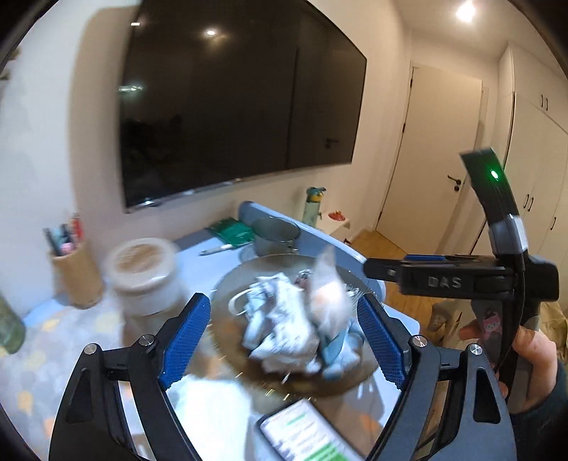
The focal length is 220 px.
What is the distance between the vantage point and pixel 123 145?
24.6cm

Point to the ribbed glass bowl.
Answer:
(231, 284)

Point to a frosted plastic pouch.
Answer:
(324, 301)

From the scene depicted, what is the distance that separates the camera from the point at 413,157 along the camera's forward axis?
187.3 centimetres

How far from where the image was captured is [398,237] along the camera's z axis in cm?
226.7

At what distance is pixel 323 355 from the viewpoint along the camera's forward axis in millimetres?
249

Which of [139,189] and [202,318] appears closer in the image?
[202,318]

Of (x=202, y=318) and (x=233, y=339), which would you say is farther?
(x=233, y=339)

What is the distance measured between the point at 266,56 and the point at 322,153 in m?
0.429

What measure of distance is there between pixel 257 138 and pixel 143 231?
1.130 ft

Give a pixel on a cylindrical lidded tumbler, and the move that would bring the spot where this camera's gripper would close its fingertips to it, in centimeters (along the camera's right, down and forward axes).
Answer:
(142, 273), offset (-10.4, -0.7, 0.8)

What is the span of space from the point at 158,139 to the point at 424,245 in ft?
8.107

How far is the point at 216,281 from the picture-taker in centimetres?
42.5

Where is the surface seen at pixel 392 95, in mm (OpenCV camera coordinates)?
(889, -1131, 1319)

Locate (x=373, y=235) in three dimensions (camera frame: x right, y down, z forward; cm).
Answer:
(108.9, -1.4, 242.3)

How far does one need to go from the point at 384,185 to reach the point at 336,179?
1.248 m

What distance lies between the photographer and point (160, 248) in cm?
16.4

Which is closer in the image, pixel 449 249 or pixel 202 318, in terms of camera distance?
pixel 202 318

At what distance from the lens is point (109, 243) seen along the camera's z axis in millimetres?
368

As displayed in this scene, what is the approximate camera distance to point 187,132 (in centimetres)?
32.8
